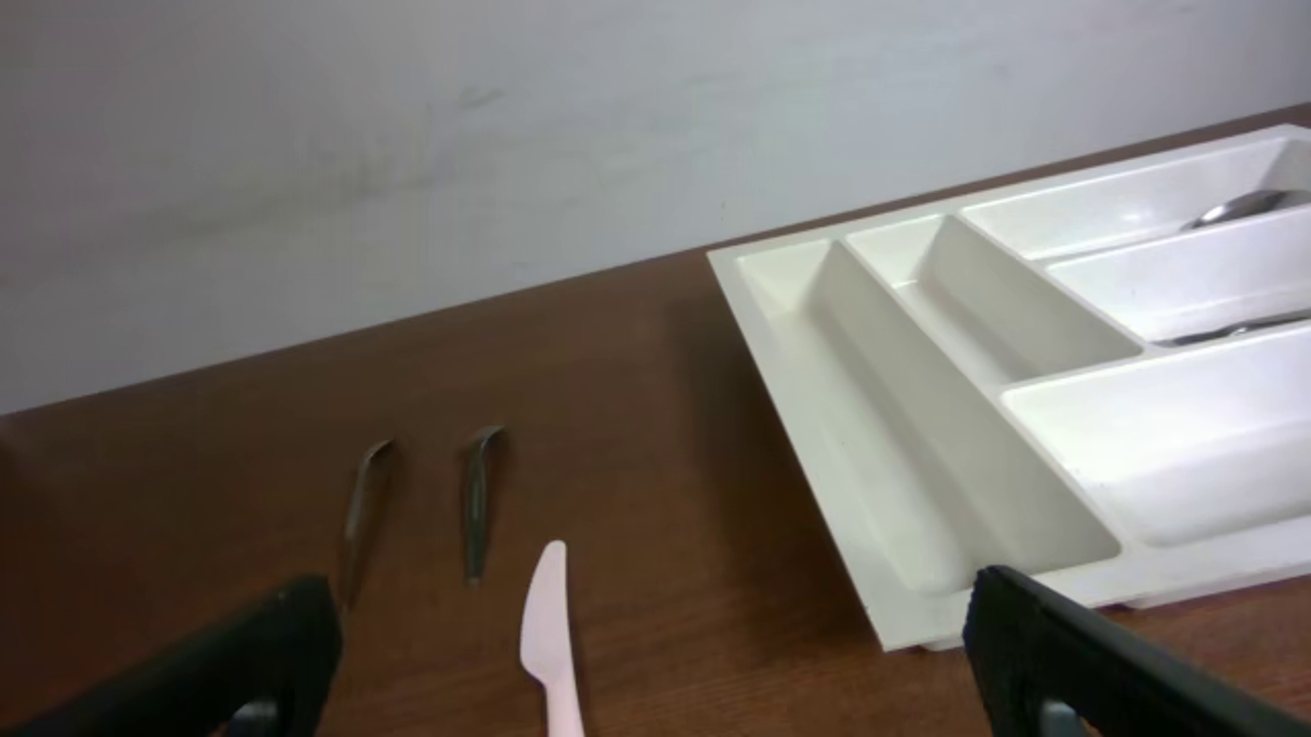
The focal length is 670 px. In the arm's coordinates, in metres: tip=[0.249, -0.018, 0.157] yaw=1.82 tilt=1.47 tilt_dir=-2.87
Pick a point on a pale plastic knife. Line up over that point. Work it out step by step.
Pale plastic knife: at (543, 637)
Spot straight below the gripper: below the image
Gap right in the image ≈ -0.081 m
Gap up in the image ≈ 0.121 m
Image right, in the arm's axes = (cos(yaw), sin(yaw)) = (cos(1.82), sin(1.82)) = (-0.247, 0.969)
Image up, in the arm's axes = (-sin(yaw), cos(yaw)) = (-0.969, -0.247)
Move = gap right · image right + gap up · image up = -0.081 · (-0.247, 0.969) + 0.121 · (-0.969, -0.247) = (-0.097, -0.108) m
New position = tip + move = (0.249, -0.018) + (-0.097, -0.108) = (0.152, -0.126) m
Distance to move = √((-0.097)² + (-0.108)²) = 0.145 m
Lined up before moving (within 0.02 m)? 0.145 ≥ 0.02, so no
